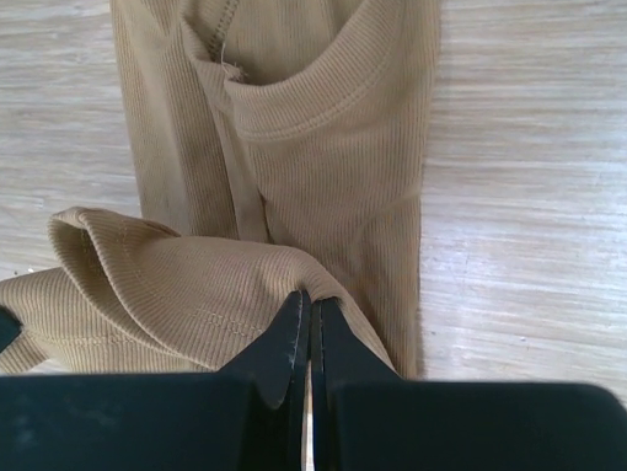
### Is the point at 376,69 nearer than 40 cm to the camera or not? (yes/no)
yes

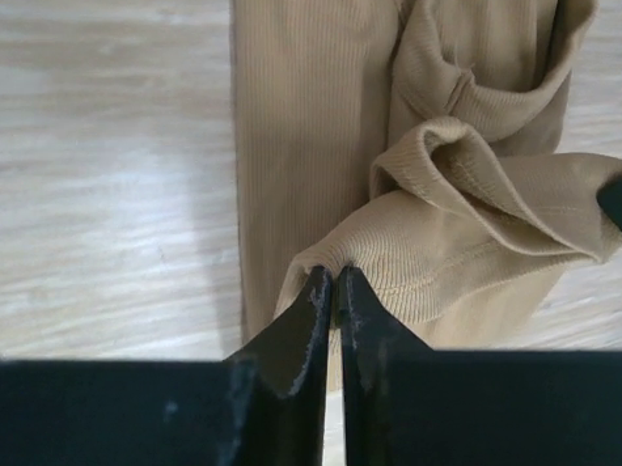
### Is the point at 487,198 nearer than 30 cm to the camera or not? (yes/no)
yes

